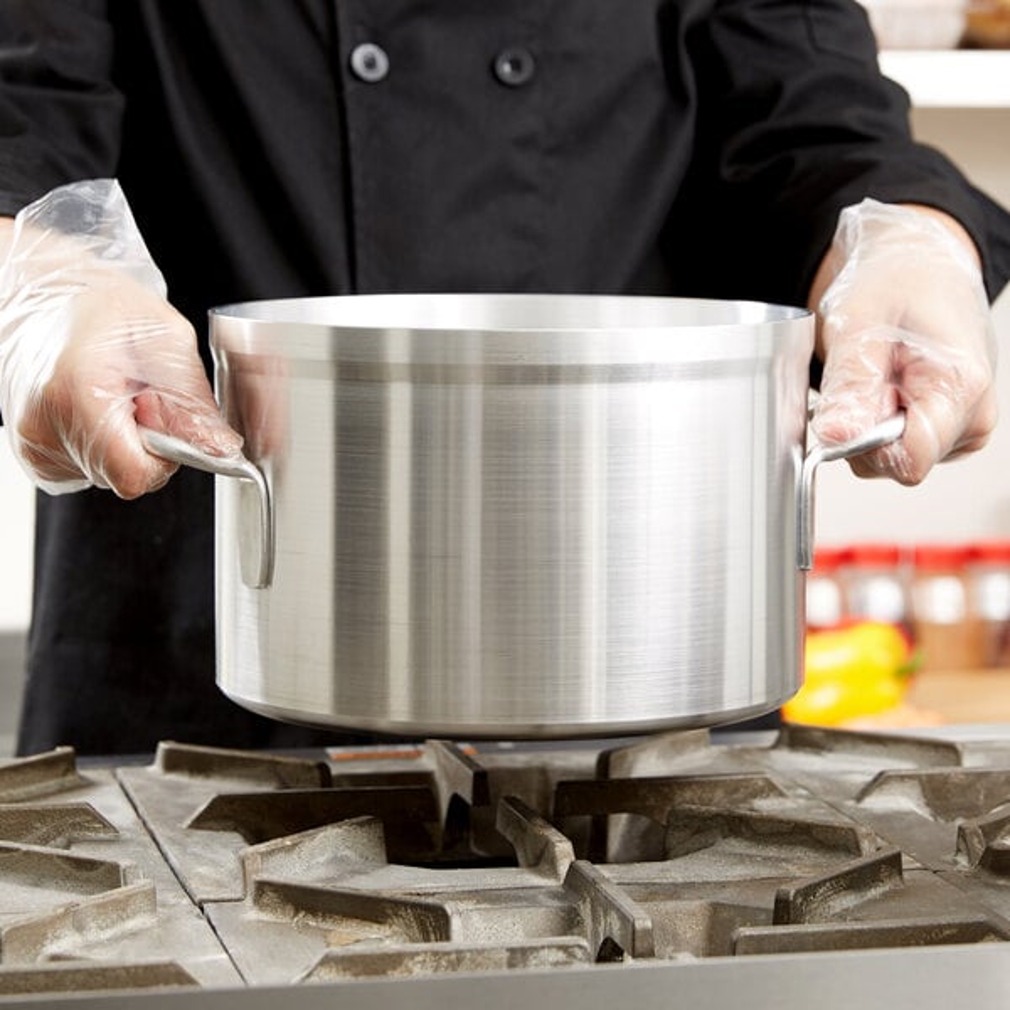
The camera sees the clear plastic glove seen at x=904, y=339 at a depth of 1.26 meters.
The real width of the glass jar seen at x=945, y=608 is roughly 0.05 meters.
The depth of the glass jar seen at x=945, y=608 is 2.31 meters.
